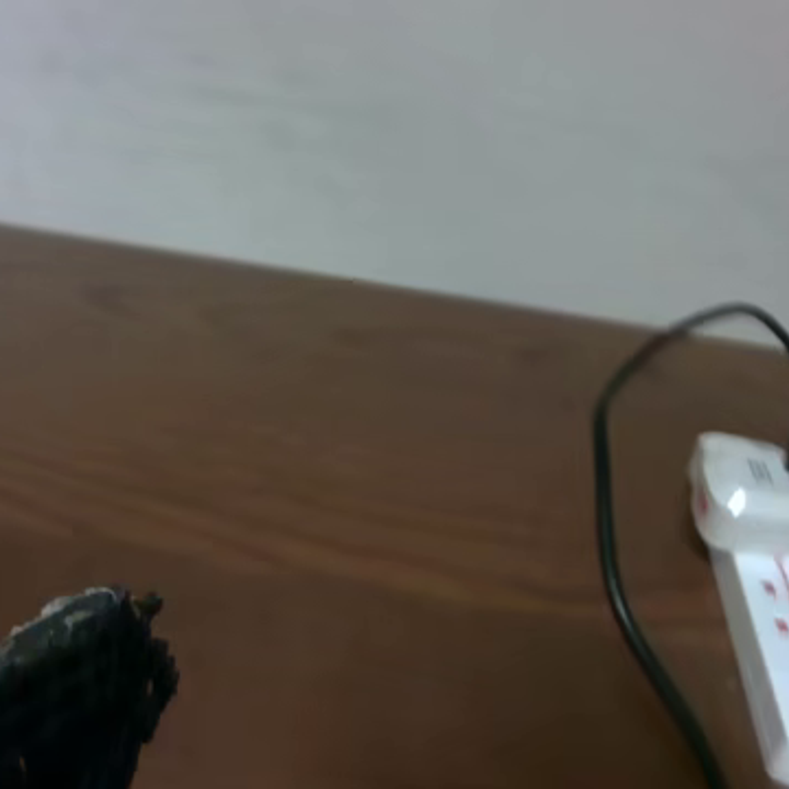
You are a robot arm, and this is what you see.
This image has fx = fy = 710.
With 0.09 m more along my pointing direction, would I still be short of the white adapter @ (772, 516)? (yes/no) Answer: Yes.
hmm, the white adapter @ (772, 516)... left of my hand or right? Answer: Right, no doubt.
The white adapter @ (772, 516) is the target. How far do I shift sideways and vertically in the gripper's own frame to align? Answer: Move 0.130 m right and 0.117 m down.
